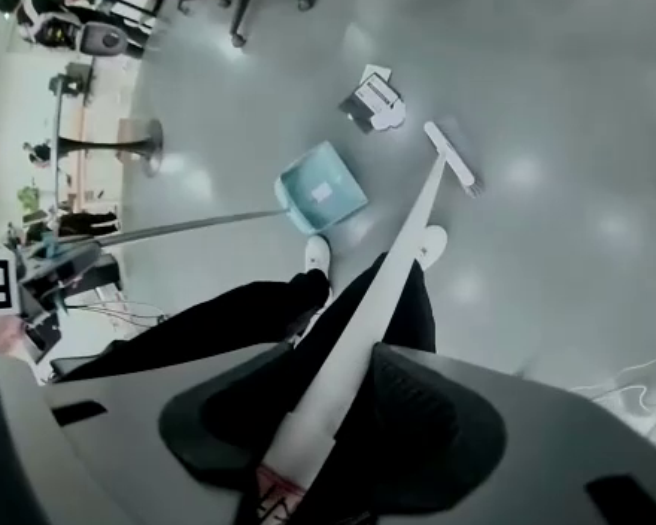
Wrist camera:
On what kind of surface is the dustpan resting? A smooth grey floor
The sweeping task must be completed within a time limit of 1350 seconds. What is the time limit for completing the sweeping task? 1350 seconds
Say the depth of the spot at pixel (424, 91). 0.58 m from the camera.
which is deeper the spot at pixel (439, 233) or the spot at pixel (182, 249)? My answer is the spot at pixel (182, 249).
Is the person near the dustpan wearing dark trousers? Yes, the person is wearing dark trousers.
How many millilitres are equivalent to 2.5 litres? 2500 millilitres
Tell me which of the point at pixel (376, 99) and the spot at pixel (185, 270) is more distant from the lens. The spot at pixel (185, 270) sits farther back.
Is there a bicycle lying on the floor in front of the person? No, there is no bicycle on the floor.
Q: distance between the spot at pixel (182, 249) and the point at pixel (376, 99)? About 1.56 m.
